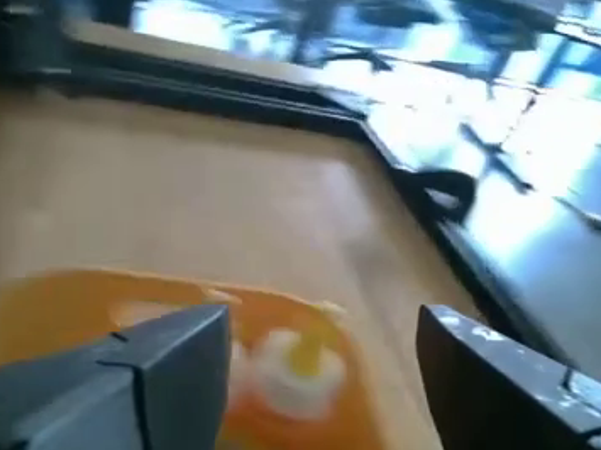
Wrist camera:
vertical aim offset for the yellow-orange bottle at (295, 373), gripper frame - 5cm down
